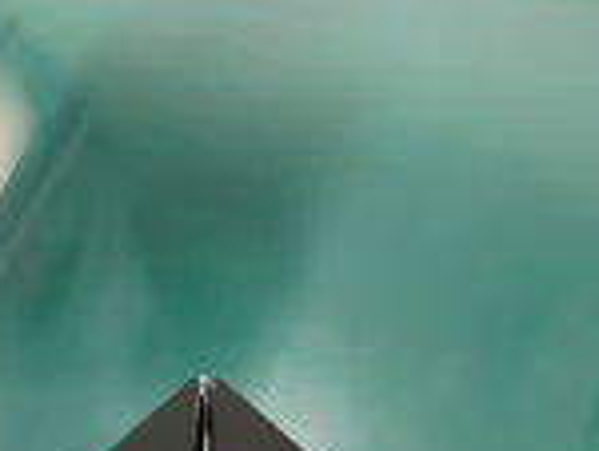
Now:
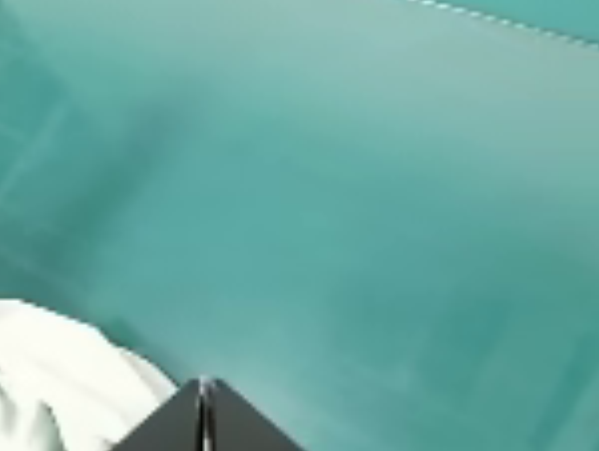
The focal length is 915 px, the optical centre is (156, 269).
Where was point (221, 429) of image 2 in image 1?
on the gripper
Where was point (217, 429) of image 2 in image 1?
on the gripper
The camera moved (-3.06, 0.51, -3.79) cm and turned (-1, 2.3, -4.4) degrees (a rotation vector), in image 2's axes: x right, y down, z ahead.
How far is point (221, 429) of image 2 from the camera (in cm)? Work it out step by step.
Match in image 1: it moves with the camera, so can't triangulate
Depth by eye ≈ 14.0 cm
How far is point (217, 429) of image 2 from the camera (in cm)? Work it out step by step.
Match in image 1: it moves with the camera, so can't triangulate
Depth by eye ≈ 14.1 cm
